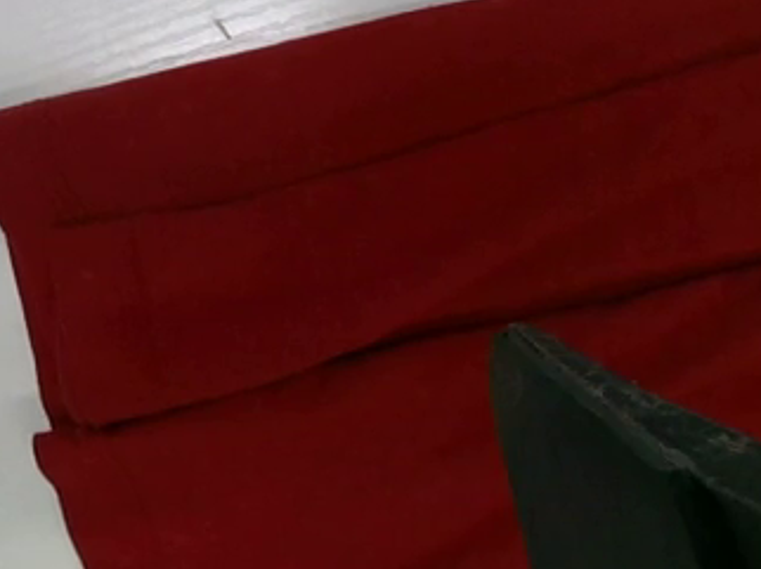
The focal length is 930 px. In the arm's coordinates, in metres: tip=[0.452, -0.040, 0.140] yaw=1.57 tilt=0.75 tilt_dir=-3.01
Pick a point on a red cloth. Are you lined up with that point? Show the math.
Red cloth: pixel (726, 161)
Going straight down, the gripper lands at: (298, 228)
Gap right in the image ≈ 0.114 m
Gap up in the image ≈ 0.020 m
Image right, in the arm's axes = (cos(yaw), sin(yaw)) = (cos(1.57), sin(1.57)) = (0.001, 1.000)
Image up, in the arm's axes = (-sin(yaw), cos(yaw)) = (-1.000, 0.001)
Move = gap right × image right + gap up × image up = 0.114 × (0.001, 1.000) + 0.020 × (-1.000, 0.001) = (-0.020, 0.114) m
Goal = tip + move = (0.452, -0.040) + (-0.020, 0.114) = (0.432, 0.074) m
Length of the move = √((-0.020)² + 0.114²) = 0.116 m
Lined up (within 0.02 m)? 0.116 ≥ 0.02, so no
